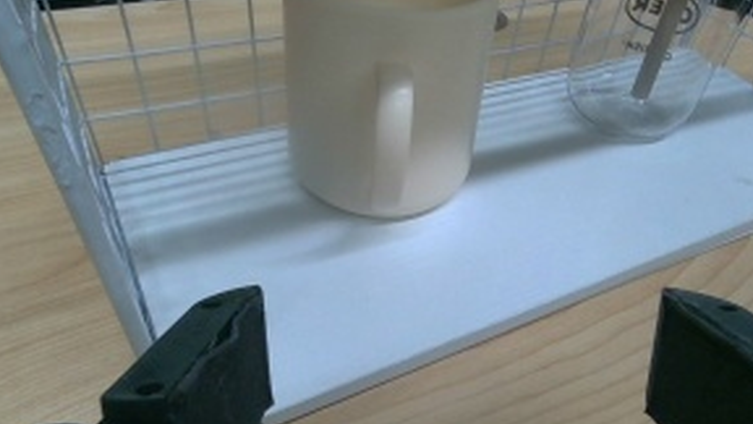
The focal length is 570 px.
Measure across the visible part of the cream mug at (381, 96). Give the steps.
Real span ≈ 7.4 cm
Endpoints: (288, 96), (479, 96)
Span in the image = 479 - 288 = 191 px
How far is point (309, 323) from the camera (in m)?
0.211
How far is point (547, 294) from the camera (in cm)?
23.2
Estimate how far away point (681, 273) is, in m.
0.272
